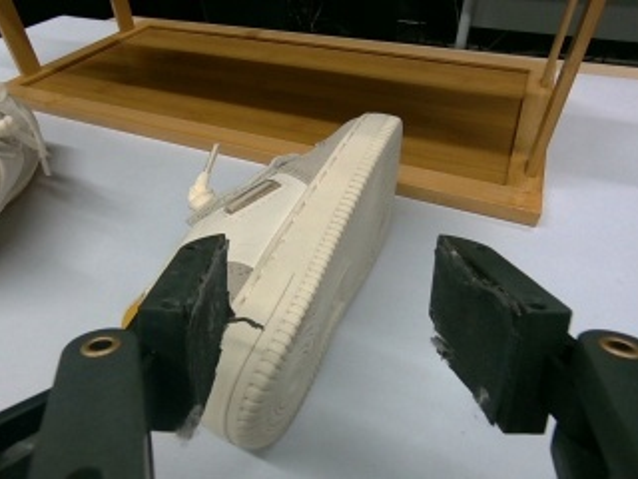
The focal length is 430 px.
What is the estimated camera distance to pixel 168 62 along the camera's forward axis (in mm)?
427

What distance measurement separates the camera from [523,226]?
24.9 centimetres

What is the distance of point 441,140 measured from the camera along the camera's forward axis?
0.31 metres

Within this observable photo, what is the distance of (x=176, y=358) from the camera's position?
0.07 metres

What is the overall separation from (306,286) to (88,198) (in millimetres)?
199

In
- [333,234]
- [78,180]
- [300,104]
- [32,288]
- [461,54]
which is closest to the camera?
[333,234]

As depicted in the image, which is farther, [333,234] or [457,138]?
[457,138]

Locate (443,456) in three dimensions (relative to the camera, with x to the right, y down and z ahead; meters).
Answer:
(0.045, 0.078, 0.159)

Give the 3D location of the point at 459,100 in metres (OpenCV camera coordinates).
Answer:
(0.112, -0.111, 0.352)

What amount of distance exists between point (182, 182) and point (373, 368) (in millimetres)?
177

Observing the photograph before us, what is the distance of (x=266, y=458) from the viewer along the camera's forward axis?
0.516 feet

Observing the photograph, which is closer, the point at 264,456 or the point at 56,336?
the point at 264,456

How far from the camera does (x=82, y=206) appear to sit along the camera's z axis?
0.27 meters

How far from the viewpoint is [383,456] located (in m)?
0.16

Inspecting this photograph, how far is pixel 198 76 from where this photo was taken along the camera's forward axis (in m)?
0.40

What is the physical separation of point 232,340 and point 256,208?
52 mm

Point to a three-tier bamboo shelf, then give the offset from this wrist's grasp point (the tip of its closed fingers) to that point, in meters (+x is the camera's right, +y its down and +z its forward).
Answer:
(319, 90), offset (-0.001, -0.133, 0.258)

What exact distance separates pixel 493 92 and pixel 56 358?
1.170 feet
